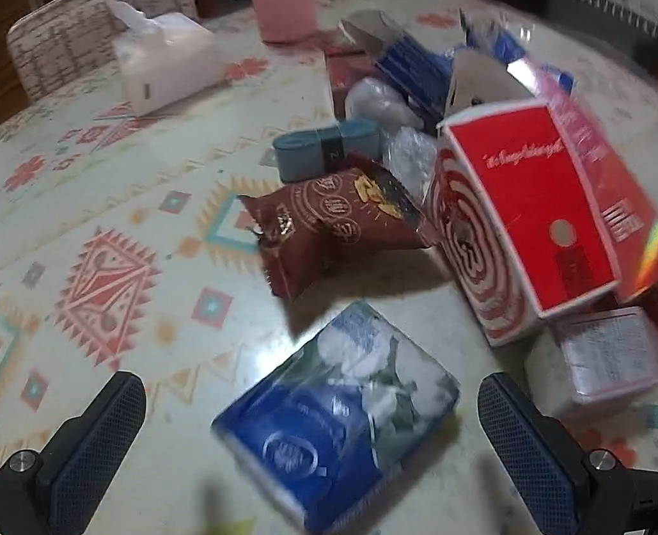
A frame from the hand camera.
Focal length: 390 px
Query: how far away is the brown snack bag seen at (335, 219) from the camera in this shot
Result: Roughly 162 millimeters
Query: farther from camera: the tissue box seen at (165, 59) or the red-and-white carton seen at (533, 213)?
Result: The tissue box
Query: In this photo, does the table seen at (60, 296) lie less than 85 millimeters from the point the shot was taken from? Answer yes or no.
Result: No
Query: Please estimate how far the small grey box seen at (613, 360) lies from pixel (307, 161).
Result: Roughly 185 millimeters
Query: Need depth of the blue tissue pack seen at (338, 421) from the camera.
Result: Roughly 121 millimeters
